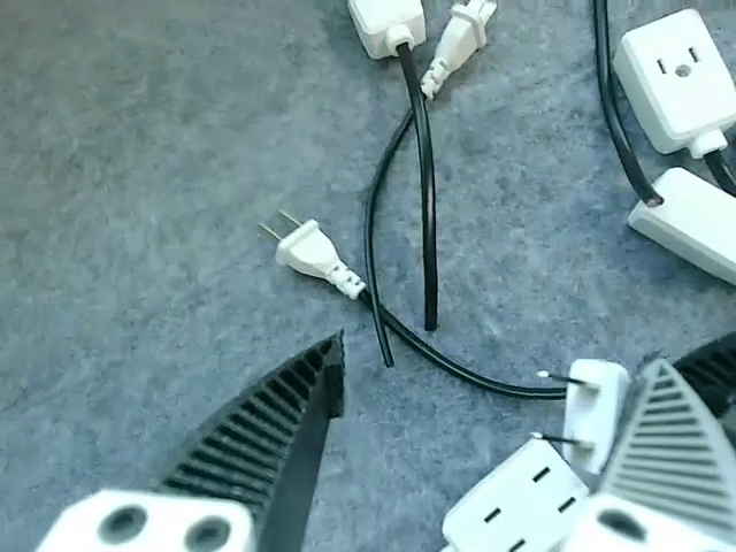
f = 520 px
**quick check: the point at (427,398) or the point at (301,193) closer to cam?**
the point at (427,398)

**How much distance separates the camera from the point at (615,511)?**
around 2.8 inches

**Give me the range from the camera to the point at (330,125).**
around 9.9 inches

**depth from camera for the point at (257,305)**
around 9.3 inches

